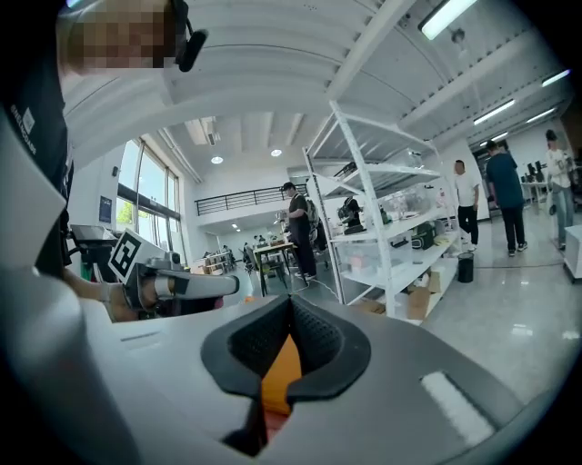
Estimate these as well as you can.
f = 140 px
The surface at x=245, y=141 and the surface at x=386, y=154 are 549 cm apart.
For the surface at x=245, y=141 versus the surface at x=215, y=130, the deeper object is the surface at x=245, y=141.
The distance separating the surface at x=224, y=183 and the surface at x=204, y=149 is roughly 176 cm.
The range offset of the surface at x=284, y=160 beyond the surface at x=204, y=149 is 201 cm.
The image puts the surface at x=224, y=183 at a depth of 587 cm.
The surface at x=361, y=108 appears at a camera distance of 158 cm.
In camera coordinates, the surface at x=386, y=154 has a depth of 141 cm.
